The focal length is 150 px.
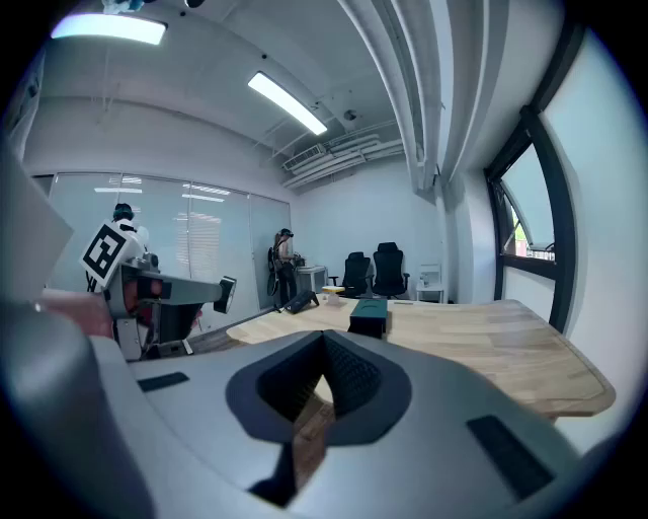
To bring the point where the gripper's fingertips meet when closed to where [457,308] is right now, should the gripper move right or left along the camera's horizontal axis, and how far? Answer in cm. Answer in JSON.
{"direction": "right", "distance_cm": 71.0}

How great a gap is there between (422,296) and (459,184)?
1.917 m

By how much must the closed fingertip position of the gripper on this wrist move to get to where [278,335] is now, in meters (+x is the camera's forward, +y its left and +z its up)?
(0.530, 0.201, -0.307)

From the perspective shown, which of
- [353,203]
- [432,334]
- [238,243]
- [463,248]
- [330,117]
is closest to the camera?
[432,334]

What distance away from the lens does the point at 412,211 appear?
2456 mm

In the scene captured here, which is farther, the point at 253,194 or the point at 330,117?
the point at 253,194

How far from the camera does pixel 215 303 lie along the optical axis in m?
0.180

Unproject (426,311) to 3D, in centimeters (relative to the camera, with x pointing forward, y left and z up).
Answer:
(68.7, -53.4, -29.1)

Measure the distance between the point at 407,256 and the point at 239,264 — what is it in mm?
3096

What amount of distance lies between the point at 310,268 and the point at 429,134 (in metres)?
2.925

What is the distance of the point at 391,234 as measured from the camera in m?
2.677

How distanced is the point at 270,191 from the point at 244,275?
6.381 feet

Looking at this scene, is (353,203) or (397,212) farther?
(353,203)

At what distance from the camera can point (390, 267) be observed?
2595 mm

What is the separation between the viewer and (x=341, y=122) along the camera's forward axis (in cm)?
210.0

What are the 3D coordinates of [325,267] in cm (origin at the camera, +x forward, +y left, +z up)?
(341.2, -2.0, -24.7)

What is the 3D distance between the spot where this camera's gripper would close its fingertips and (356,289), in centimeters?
253.9

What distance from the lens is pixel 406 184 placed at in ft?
8.111

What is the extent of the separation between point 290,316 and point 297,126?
3.185 meters

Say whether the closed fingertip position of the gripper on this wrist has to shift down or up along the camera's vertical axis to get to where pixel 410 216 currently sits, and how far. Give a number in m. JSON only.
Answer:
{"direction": "up", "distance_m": 0.763}

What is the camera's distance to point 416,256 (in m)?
2.465

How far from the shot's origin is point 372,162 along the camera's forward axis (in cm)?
277.2

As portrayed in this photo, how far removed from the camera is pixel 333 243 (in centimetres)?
331.1

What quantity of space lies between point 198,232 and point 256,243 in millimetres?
1126

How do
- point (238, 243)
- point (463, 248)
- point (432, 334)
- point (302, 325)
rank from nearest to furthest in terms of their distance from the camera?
point (432, 334) < point (302, 325) < point (463, 248) < point (238, 243)

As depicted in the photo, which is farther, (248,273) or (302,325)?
(248,273)

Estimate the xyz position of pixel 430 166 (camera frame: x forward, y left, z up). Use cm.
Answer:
(144.8, -126.0, 106.0)
